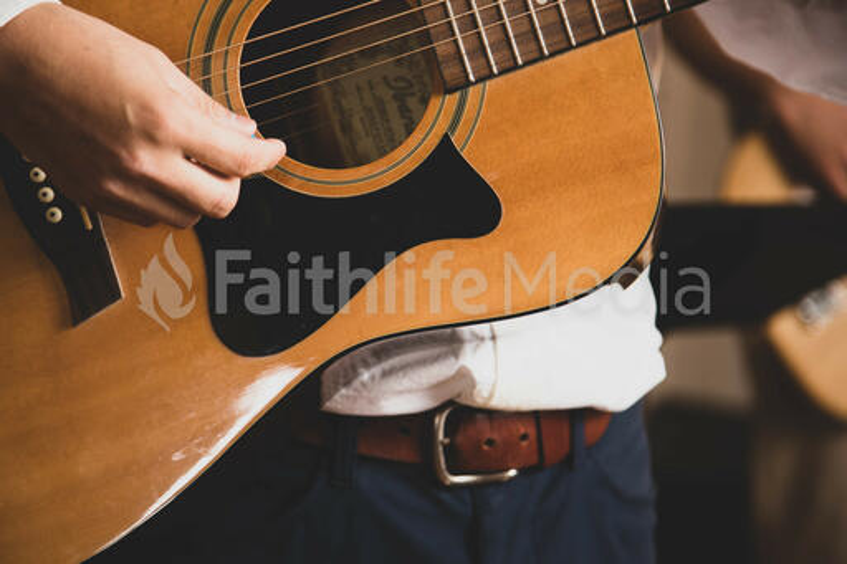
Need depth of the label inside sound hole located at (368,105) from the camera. 55.7 cm from the camera.
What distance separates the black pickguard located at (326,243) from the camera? Depth: 54.0 cm.
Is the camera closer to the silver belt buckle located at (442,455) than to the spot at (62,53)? No.
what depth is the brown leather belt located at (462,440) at Depth: 57.1 cm.
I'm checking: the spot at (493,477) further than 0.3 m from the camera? Yes.
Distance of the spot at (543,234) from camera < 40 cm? No.
